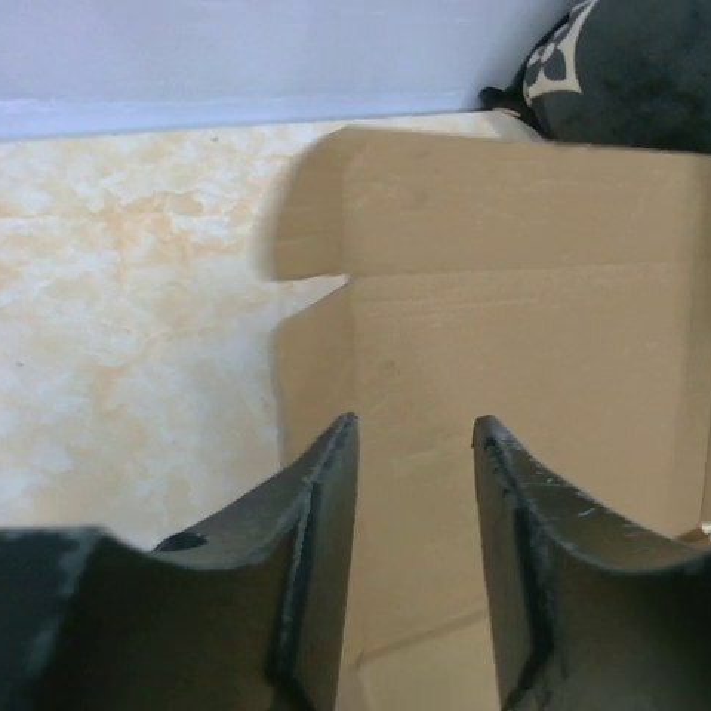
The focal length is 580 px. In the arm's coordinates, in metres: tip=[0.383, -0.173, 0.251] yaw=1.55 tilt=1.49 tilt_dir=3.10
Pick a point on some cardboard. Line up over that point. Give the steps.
Cardboard: at (551, 289)
Going straight down, the gripper lands at: (298, 613)
Error right in the image ~ 0.087 m
Error up in the image ~ 0.127 m
Image right, in the arm's axes = (cos(yaw), sin(yaw)) = (cos(1.55), sin(1.55)) = (0.021, 1.000)
Image up, in the arm's axes = (-sin(yaw), cos(yaw)) = (-1.000, 0.021)
Move = error right * image right + error up * image up = 0.087 * (0.021, 1.000) + 0.127 * (-1.000, 0.021) = (-0.125, 0.090) m
New position = tip + move = (0.383, -0.173) + (-0.125, 0.090) = (0.258, -0.083) m
Length of the move = sqrt((-0.125)**2 + 0.090**2) = 0.154 m
Lined up already (within 0.02 m)? 0.154 >= 0.02, so no
